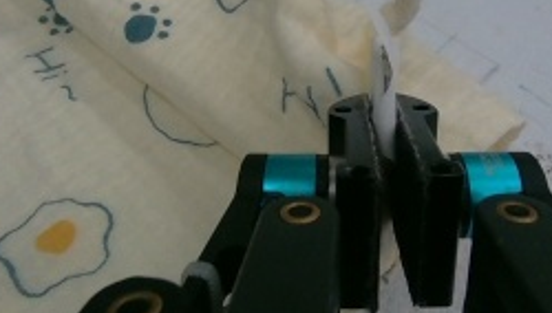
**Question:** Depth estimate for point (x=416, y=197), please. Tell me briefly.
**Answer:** Roughly 0.079 metres.

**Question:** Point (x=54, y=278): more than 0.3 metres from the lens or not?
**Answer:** No.

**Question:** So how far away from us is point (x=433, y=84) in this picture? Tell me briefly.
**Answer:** Depth: 0.145 metres.

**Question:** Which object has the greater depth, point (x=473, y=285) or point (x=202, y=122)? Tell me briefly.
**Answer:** I'd go with point (x=202, y=122).

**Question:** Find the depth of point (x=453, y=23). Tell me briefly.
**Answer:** It's about 0.175 metres away.

